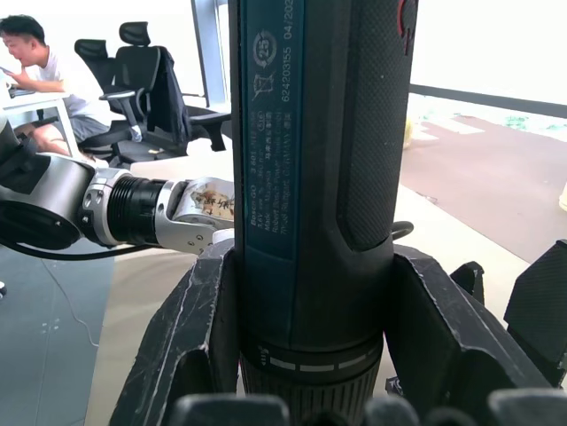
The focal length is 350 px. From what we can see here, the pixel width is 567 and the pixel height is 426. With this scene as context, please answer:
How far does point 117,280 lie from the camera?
340 millimetres

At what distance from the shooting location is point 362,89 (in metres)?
0.061

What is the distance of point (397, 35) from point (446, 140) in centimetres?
72.1

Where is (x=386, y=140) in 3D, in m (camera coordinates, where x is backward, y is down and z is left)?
(-0.066, -0.013, -0.019)

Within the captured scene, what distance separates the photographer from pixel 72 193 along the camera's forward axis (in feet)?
0.911

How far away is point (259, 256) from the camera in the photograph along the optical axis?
0.073 meters

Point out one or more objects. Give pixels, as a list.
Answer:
- desk [35, 99]

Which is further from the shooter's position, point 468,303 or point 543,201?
point 543,201

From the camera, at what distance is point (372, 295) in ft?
0.248

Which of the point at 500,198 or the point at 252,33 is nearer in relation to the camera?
the point at 252,33

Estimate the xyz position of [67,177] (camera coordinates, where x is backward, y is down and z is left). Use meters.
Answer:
(-0.279, -0.025, 0.175)

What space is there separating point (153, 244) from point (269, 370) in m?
0.227

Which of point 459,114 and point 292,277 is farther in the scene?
point 459,114

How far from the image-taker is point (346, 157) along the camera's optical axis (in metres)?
0.064

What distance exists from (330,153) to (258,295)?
3.4cm

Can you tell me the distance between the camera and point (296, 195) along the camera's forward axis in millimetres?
65

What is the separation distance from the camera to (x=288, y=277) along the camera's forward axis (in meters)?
0.070

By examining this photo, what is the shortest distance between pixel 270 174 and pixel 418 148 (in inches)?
26.25
